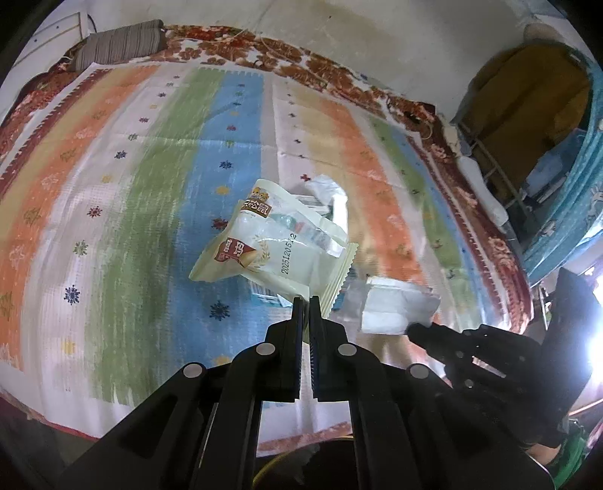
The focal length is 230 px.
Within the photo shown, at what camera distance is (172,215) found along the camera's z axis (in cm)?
26.6

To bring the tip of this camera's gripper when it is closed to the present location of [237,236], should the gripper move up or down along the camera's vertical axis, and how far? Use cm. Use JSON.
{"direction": "up", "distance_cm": 4.1}

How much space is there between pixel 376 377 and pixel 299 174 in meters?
0.383

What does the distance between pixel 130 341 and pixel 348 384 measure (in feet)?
0.747

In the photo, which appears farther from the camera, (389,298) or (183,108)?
(183,108)

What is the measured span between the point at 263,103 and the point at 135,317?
532mm

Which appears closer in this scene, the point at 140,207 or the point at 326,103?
the point at 140,207

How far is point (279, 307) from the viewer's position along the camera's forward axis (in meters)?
0.265

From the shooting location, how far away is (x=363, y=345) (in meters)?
0.281

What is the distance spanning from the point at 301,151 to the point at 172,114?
28.7 centimetres

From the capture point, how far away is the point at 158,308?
207 mm

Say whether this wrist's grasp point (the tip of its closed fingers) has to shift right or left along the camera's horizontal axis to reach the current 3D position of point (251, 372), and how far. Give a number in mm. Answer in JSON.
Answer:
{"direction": "left", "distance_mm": 17}

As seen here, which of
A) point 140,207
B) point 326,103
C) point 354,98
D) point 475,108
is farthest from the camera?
point 475,108

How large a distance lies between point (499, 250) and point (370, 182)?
0.620 metres

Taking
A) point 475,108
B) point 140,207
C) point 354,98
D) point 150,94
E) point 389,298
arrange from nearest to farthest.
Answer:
point 389,298
point 140,207
point 150,94
point 354,98
point 475,108

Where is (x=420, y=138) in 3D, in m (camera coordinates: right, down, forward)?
(0.525, -0.505, 0.871)

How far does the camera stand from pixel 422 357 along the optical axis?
1.022 feet

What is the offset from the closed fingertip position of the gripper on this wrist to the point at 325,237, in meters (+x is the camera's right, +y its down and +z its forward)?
(0.012, -0.042, 0.008)

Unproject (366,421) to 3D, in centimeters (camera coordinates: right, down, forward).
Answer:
(1.6, 4.4, 4.6)

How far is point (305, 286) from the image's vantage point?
0.431 ft

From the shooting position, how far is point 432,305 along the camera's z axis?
15.7 centimetres

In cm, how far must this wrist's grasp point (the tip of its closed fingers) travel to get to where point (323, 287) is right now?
1.8

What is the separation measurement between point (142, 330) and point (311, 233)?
0.204 meters

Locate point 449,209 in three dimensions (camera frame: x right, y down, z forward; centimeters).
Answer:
(46.2, -12.9, 63.4)

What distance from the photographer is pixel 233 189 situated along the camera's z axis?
12.88 inches

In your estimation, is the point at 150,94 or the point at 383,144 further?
the point at 383,144

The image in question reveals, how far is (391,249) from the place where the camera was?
1.342ft
